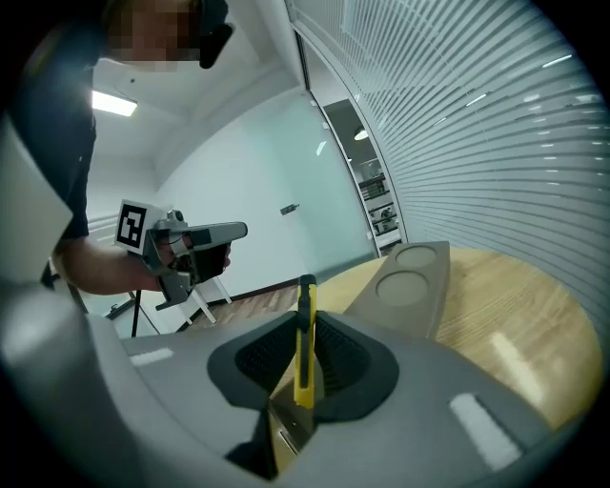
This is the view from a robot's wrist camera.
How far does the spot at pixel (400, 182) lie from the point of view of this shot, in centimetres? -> 60.8 centimetres
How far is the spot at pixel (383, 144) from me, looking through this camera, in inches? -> 23.2 inches
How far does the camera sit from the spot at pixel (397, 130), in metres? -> 0.446 metres
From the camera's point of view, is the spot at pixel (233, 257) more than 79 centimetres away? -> Yes
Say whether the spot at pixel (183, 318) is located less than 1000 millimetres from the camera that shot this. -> No
